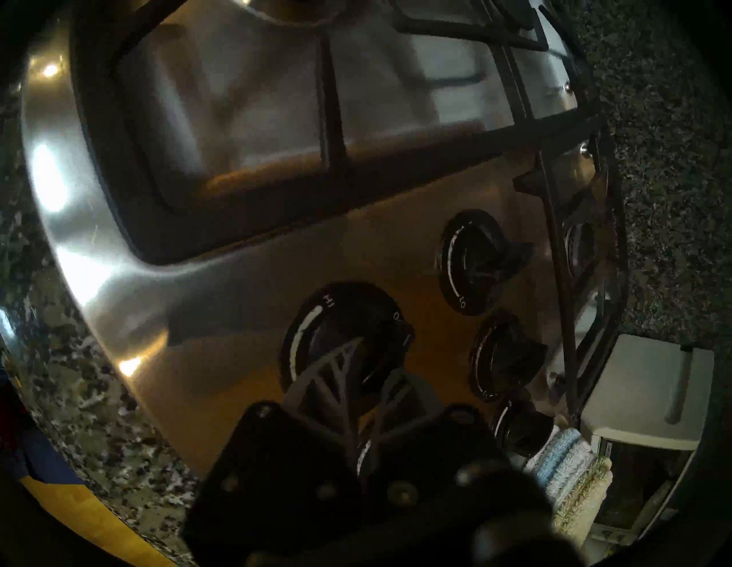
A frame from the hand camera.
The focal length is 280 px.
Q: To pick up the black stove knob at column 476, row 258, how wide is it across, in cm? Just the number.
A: 4.1
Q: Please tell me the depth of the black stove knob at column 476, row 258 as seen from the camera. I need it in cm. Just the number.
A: 16.1
